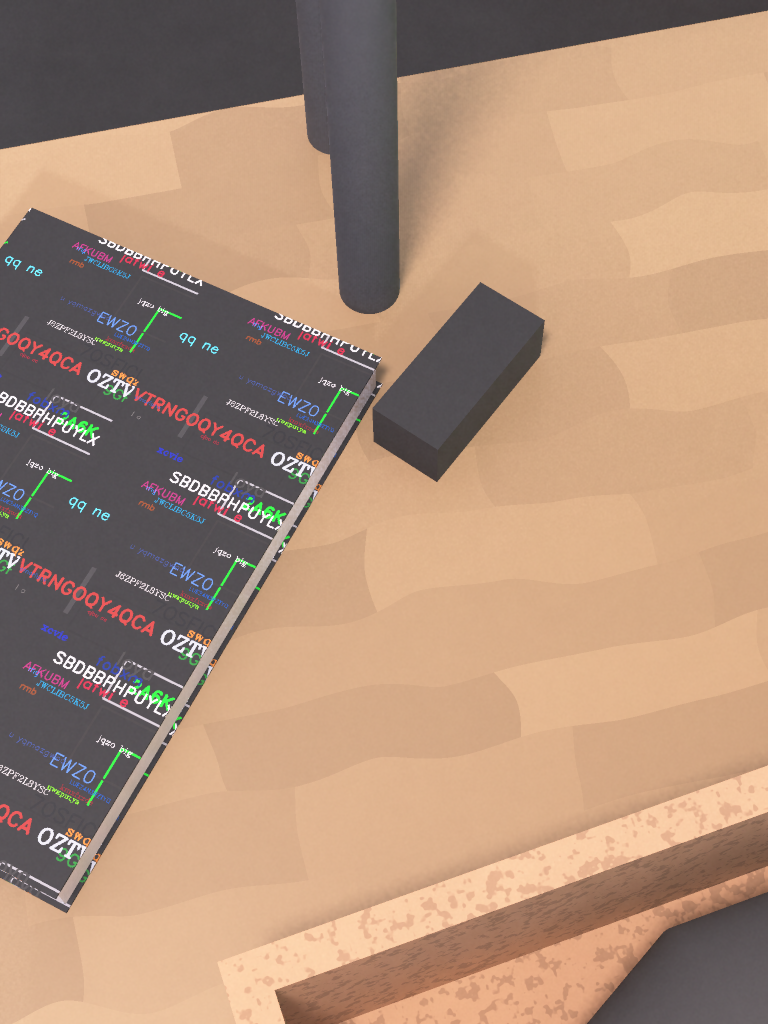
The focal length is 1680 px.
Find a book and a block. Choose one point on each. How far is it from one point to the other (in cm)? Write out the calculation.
Book: at (135, 516), depth: about 54.4 cm
Block: at (457, 381), depth: about 56.0 cm
Difference in the image plane: about 11.4 cm
Depth difference = 56.0 - 54.4 = 1.6 cm
Distance = sqrt(difference in the image plane^2 + depth difference^2) = sqrt(11.4^2 + 1.6^2) = 11.5 cm
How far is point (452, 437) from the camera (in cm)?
55.5
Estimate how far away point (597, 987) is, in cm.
48.9
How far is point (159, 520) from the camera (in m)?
0.543
